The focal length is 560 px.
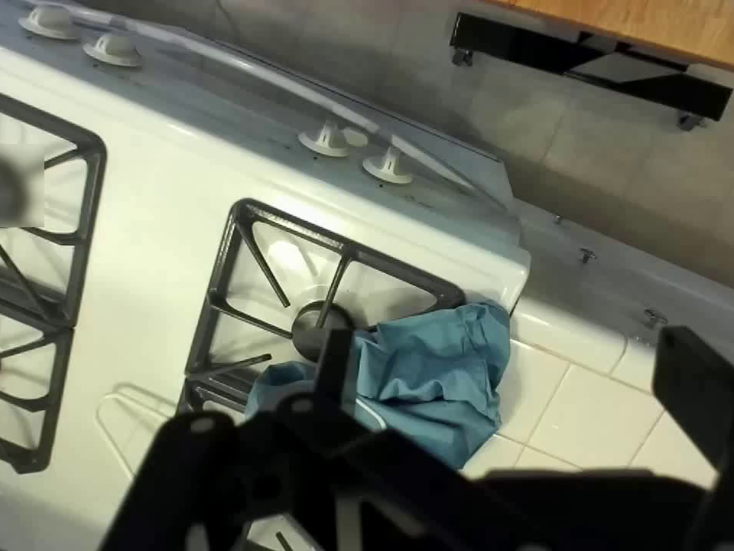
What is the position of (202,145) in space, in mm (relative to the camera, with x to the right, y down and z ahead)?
(-170, -134, 594)

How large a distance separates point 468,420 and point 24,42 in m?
0.62

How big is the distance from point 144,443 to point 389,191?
1.475ft

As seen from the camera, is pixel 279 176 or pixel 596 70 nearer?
pixel 279 176

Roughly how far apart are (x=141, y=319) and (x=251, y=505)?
0.61 meters

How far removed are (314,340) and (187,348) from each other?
0.17m

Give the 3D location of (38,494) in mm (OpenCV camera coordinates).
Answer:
(-447, 300, 796)

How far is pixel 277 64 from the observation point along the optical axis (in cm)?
150.4

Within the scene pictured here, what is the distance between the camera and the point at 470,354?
56.7cm

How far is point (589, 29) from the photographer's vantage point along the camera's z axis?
0.54 m

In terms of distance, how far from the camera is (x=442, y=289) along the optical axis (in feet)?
1.90

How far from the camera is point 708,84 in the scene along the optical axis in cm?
120.2

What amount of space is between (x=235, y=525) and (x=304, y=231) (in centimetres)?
49.1

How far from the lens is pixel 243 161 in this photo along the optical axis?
590 mm

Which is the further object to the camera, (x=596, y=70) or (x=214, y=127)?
(x=596, y=70)

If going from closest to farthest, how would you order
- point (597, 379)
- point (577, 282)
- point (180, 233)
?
point (597, 379) → point (180, 233) → point (577, 282)

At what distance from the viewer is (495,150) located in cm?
146.1

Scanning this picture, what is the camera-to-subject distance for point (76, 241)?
0.66 m

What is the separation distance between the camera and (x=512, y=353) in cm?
58.3

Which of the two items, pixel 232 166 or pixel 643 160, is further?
pixel 643 160

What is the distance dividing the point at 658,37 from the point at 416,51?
0.98 meters

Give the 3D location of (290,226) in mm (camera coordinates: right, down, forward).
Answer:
(-79, -52, 596)

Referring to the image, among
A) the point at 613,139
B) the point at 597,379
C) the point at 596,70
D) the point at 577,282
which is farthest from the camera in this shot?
the point at 613,139
